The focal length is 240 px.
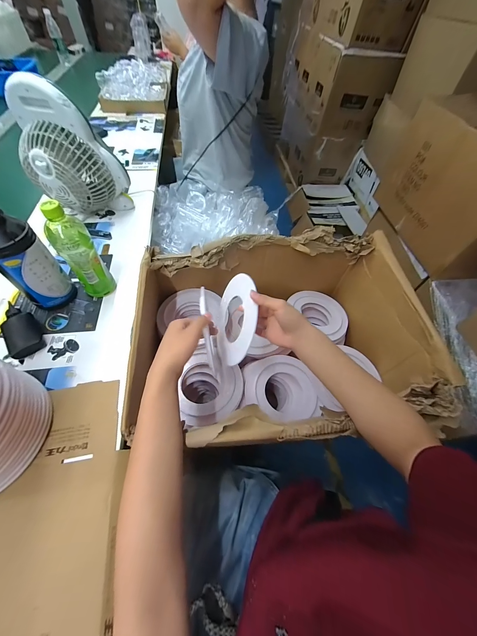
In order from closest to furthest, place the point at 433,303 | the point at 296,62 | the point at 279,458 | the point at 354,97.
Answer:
the point at 433,303 → the point at 279,458 → the point at 354,97 → the point at 296,62

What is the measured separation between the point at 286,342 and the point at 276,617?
33.1cm

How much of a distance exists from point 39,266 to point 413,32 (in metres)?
2.036

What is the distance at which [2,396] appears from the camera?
11.82 inches

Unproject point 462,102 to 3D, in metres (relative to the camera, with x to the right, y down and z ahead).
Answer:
(0.839, -0.805, 0.900)

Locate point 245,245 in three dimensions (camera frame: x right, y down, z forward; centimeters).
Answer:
(1.8, -19.5, 64.7)

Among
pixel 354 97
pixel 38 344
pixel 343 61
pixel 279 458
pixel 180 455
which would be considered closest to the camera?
pixel 180 455

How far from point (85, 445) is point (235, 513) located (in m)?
0.279

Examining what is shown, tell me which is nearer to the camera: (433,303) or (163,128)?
(433,303)

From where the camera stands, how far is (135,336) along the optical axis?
16.88 inches

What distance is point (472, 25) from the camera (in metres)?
0.947

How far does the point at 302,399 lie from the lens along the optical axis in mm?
615

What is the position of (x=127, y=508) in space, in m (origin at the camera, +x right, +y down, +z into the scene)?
(-0.129, 0.222, 0.279)

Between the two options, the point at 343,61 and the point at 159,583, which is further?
the point at 343,61

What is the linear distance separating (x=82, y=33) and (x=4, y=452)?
2749mm

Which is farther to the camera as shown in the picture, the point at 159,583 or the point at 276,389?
the point at 276,389

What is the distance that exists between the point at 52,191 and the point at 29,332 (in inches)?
14.88

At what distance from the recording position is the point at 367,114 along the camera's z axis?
1.554 m

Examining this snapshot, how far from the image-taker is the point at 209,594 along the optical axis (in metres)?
0.367

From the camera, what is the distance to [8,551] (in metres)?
0.312

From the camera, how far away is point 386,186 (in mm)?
1150

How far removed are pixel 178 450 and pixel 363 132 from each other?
7.102 feet

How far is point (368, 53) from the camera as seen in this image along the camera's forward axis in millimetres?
1328
